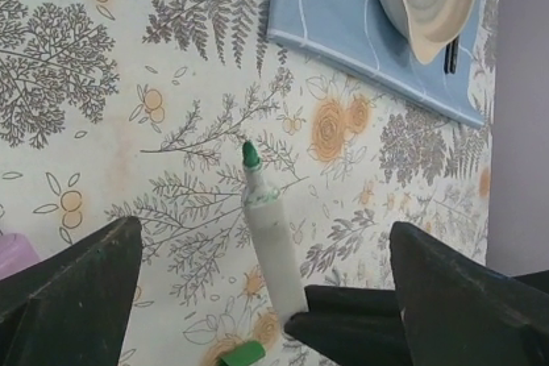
1. does the gripper need to shift left to line up with the lilac cap @ <8, 253>
Return a boolean.
true
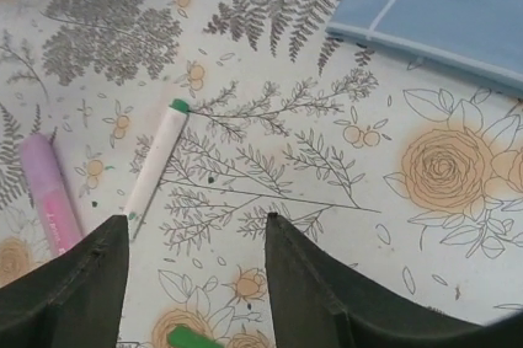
2. does the gripper need to shift left to line up with the small lilac cap @ <37, 156>
Return a boolean.
true
